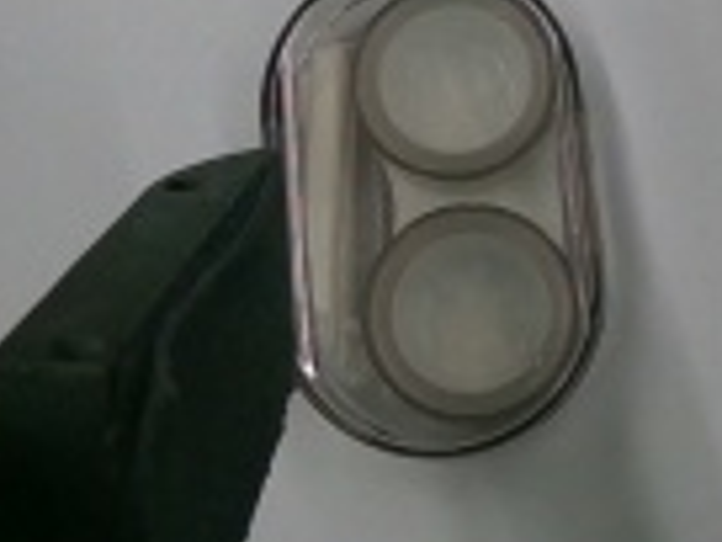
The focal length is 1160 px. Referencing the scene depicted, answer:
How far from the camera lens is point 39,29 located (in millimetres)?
176

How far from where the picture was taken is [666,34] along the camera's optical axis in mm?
159

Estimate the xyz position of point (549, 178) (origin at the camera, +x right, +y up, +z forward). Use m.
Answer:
(0.025, 0.012, 0.147)

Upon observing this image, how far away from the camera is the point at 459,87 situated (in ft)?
0.485

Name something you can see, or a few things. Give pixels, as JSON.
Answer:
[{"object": "small clear oval case", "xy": [448, 215]}]

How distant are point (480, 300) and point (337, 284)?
1.8cm

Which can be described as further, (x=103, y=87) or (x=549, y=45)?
(x=103, y=87)

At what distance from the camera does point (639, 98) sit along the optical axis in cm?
15.9

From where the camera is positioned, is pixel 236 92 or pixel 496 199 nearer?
pixel 496 199

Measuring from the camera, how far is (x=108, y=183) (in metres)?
0.172

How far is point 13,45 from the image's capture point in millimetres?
177

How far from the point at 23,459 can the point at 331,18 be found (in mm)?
96

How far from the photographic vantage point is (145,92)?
0.172 metres

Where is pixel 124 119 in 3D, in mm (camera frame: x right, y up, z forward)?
(-33, 22, 172)

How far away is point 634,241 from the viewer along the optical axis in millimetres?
157

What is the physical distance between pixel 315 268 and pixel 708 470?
59 millimetres

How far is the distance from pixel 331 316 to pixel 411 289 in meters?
0.010
